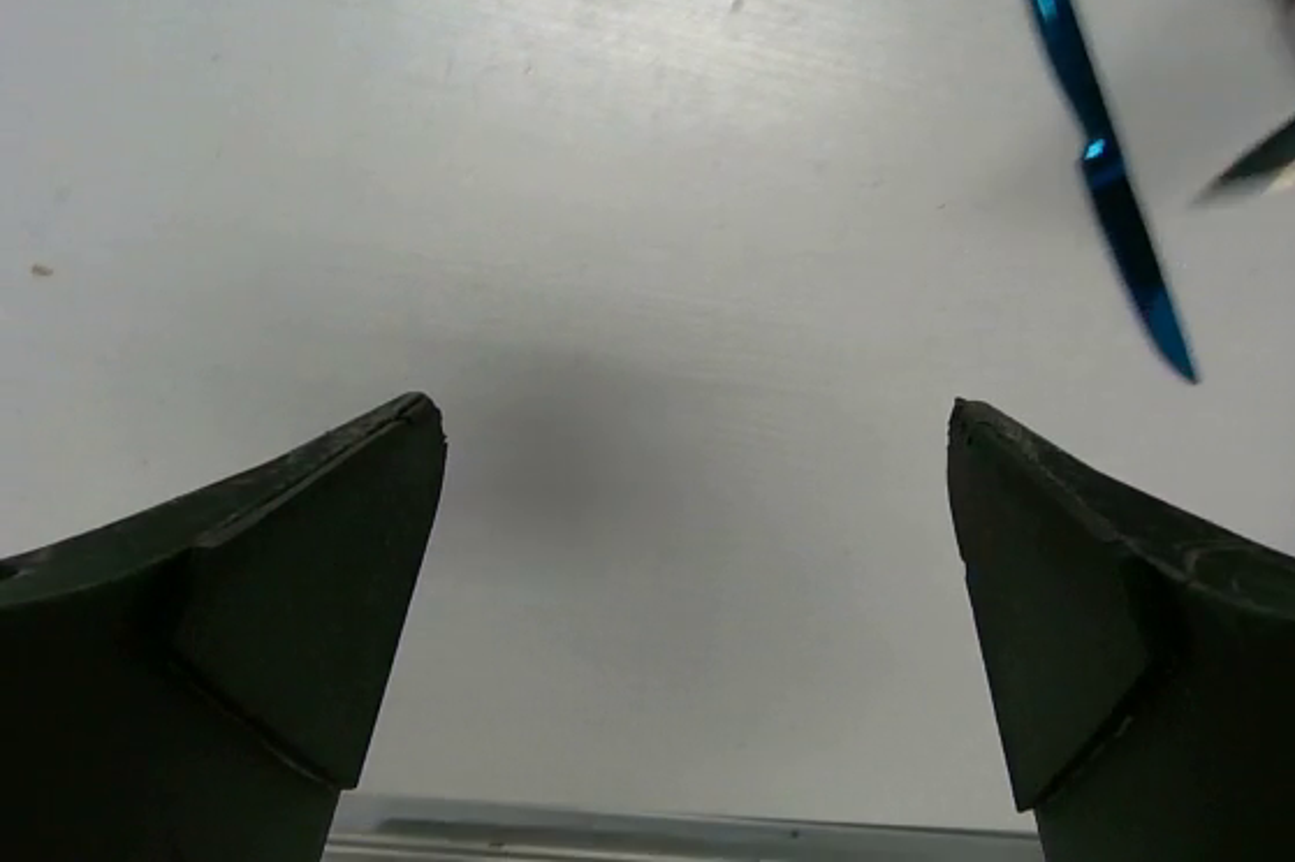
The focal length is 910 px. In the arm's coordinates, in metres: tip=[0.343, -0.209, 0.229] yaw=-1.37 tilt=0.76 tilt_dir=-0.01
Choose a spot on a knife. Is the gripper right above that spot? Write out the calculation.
Knife: pixel (1103, 167)
Going straight down, the gripper lands at: (612, 276)
Offset right in the image ~ 0.206 m
Offset up in the image ~ 0.043 m
Image right, in the arm's axes = (cos(yaw), sin(yaw)) = (cos(-1.37), sin(-1.37)) = (0.199, -0.980)
Image up, in the arm's axes = (-sin(yaw), cos(yaw)) = (0.980, 0.199)
Move = offset right * image right + offset up * image up = 0.206 * (0.199, -0.980) + 0.043 * (0.980, 0.199) = (0.083, -0.193) m
Goal = tip + move = (0.343, -0.209) + (0.083, -0.193) = (0.426, -0.402) m
Length of the move = sqrt(0.083**2 + (-0.193)**2) = 0.210 m
Lined up (within 0.02 m)? 0.210 >= 0.02, so no
